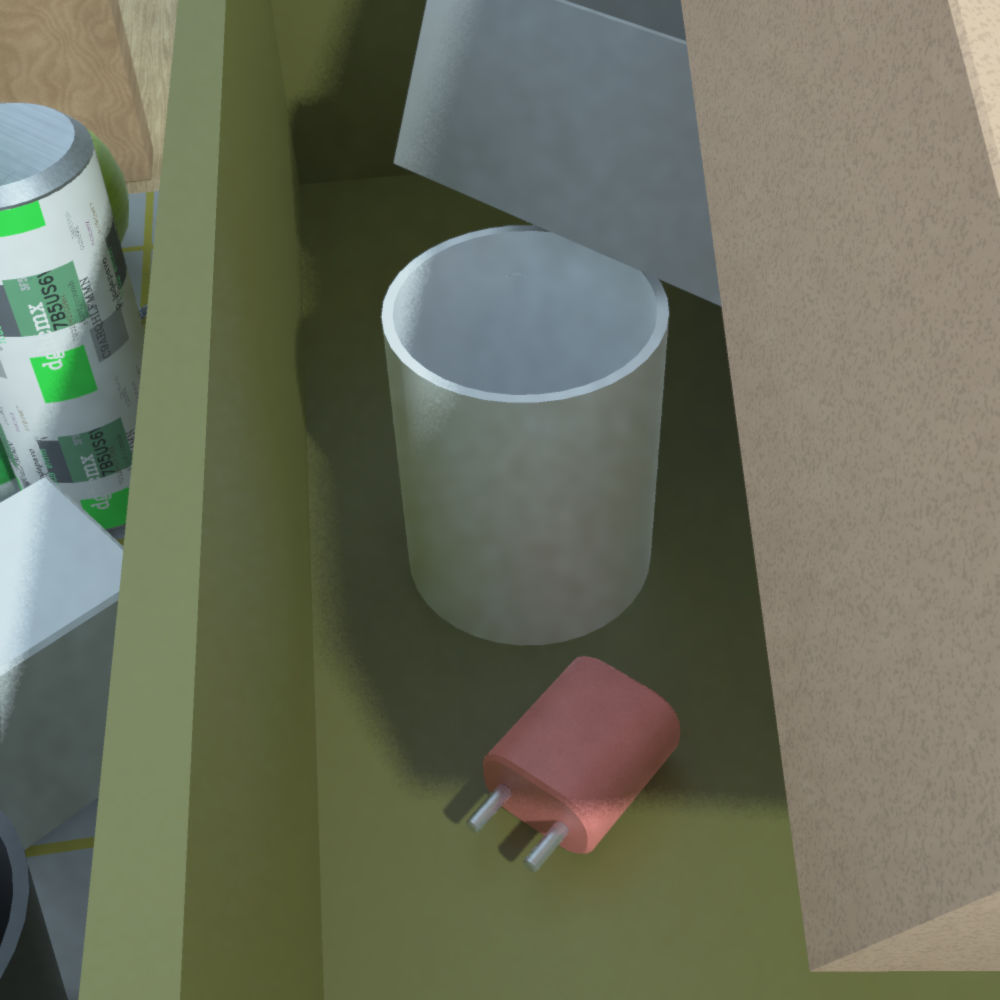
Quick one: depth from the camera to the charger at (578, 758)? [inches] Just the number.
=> 14.2
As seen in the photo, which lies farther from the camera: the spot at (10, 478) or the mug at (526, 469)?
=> spot at (10, 478)
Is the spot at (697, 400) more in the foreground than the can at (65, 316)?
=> No.
